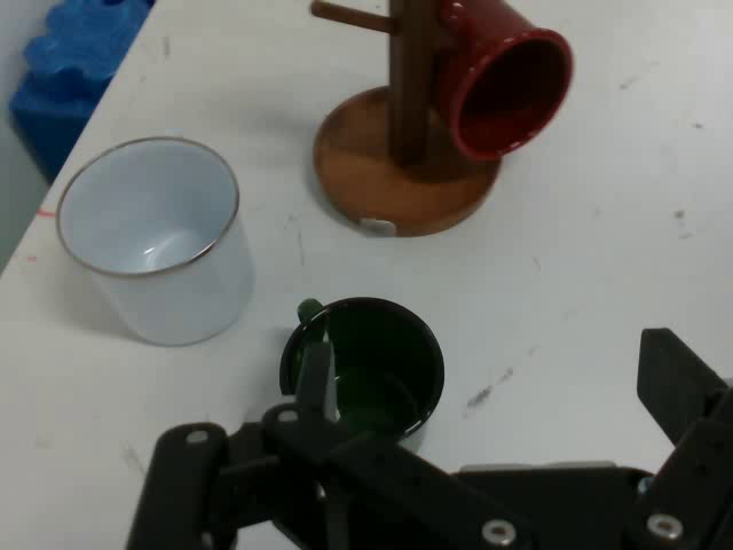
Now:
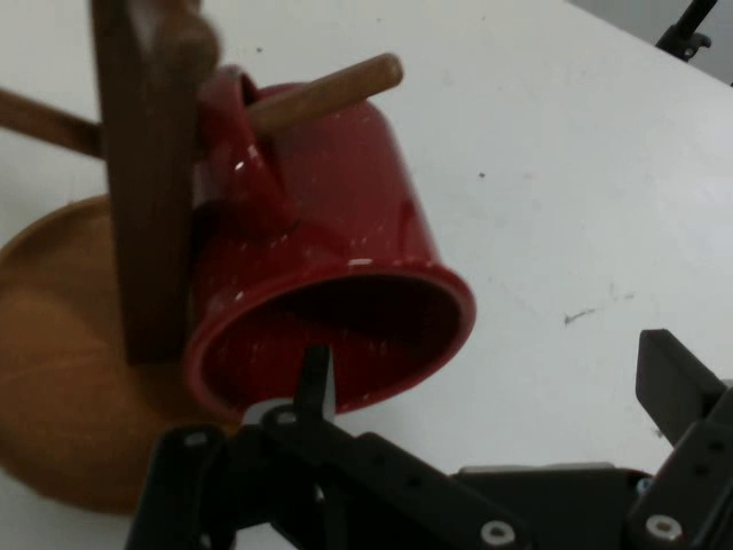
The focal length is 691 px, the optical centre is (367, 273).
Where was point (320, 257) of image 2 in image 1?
[498, 42]
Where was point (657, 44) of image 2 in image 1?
out of view
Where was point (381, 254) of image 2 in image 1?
[524, 33]
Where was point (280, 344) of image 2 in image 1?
[474, 127]
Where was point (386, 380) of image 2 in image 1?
[535, 122]
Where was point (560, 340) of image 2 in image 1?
[621, 98]
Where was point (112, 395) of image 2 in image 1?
[399, 184]
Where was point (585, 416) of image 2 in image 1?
[650, 130]
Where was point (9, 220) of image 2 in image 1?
[301, 133]
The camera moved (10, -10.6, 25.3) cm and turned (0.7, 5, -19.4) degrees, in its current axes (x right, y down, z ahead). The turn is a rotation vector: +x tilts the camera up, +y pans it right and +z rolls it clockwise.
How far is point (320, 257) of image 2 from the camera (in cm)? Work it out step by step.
Same point in image 1: (498, 42)
Lens distortion: small
Without the rotation = (498, 42) rotated by (-0.7, -5, 19.4) degrees = (503, 100)
Disparity in x = 503 - 320 = 183 px
Pixels from centre = 503 - 367 = 136 px
Depth = (focal length * move right - pixels from centre * move ahead) / disparity = (691 * 10 - 136 * 25.3) / 183 = (6910 - 3440.8) / 183 = 3469.2 / 183 = 19.0 cm
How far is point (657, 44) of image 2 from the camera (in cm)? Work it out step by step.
Same point in image 1: out of view, so can't triangulate
Depth by eye ~ 66.9 cm
